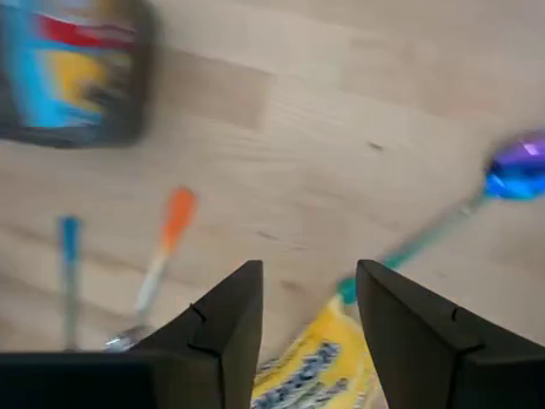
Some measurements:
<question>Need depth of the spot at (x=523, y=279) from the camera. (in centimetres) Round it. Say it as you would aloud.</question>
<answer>Twenty-nine centimetres.</answer>
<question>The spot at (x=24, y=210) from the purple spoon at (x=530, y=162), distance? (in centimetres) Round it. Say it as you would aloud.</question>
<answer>Forty-two centimetres.</answer>
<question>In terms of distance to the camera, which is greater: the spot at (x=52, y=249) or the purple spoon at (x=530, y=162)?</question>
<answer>The spot at (x=52, y=249).</answer>
